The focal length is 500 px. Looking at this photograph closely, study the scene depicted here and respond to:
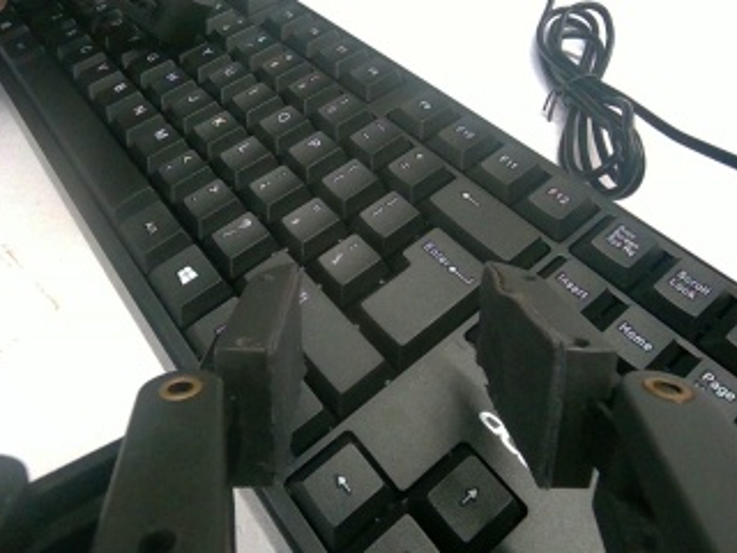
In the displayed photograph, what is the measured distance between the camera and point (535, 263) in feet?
0.47

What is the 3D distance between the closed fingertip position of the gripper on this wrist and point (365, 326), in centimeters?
2.2

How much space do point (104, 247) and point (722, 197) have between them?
0.21 m

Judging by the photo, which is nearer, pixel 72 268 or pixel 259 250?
pixel 259 250

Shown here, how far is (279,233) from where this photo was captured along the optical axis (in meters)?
0.15

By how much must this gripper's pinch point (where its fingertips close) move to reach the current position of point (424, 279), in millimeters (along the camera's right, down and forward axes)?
(11, -5, 23)

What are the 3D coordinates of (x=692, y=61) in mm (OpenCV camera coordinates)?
(144, -96, 227)

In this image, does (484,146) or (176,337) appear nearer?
(176,337)

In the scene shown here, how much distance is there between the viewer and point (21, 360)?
14.9cm

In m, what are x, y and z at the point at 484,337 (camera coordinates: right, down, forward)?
(0.022, 0.012, 0.098)

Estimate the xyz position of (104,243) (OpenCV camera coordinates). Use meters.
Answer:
(-0.085, -0.011, 0.157)

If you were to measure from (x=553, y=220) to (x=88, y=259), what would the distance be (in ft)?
0.50

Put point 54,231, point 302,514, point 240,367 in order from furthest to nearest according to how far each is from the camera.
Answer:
point 54,231 → point 302,514 → point 240,367

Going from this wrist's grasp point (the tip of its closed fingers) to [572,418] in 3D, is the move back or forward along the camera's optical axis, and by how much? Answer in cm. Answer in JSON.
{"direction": "back", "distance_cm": 3.9}

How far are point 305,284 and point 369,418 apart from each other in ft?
0.13

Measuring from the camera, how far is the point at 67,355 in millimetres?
150

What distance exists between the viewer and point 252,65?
0.648ft

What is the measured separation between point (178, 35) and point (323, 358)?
0.531 ft

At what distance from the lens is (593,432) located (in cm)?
7.4

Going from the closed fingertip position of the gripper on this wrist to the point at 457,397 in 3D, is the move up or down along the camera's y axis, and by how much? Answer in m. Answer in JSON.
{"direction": "down", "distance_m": 0.023}

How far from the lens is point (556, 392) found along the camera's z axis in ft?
0.24

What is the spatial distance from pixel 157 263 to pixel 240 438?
0.294 feet

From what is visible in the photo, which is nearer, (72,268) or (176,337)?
(176,337)

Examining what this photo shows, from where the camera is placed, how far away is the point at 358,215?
0.15 m

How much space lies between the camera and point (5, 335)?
154 millimetres

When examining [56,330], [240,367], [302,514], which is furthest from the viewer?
[56,330]

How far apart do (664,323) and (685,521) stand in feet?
0.30
